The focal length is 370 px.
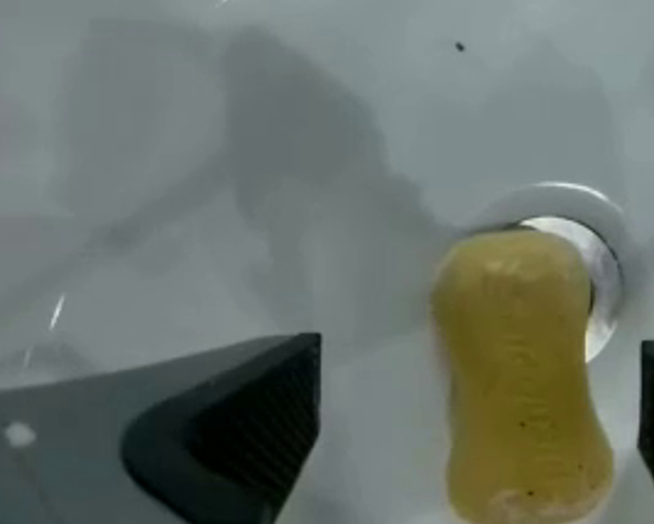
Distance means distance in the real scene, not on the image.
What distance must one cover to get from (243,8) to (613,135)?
16.6 centimetres

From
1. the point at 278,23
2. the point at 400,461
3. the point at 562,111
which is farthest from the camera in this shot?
the point at 400,461

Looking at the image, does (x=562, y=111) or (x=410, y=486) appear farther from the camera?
(x=410, y=486)

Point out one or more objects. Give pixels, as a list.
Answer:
- metal drain ring [598,250]

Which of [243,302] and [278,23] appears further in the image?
[243,302]

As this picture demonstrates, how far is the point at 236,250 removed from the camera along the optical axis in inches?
7.08

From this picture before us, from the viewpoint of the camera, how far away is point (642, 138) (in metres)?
0.096

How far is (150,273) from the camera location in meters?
0.205

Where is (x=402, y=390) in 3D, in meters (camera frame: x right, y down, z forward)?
(0.031, 0.059, 0.170)

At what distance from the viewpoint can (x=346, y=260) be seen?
160mm

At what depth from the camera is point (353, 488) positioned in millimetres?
205

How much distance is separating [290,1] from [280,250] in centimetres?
10.7

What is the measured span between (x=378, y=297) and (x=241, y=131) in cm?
9.2

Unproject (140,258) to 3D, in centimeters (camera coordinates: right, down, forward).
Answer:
(-9.8, 0.1, 20.5)

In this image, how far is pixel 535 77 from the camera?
4.24 inches

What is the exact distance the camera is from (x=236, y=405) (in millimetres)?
70

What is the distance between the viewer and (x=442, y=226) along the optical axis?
0.139m

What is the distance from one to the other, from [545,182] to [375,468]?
167mm
